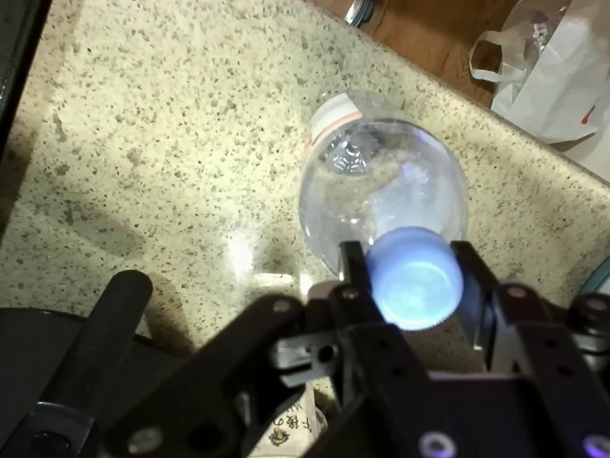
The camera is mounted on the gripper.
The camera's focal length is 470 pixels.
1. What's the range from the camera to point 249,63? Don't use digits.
Thirty-six centimetres
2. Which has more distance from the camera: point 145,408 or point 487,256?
Point 487,256
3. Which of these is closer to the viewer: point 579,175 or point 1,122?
Point 1,122
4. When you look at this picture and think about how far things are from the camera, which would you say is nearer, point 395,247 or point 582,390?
Point 582,390
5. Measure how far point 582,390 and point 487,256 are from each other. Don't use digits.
Thirty-eight centimetres
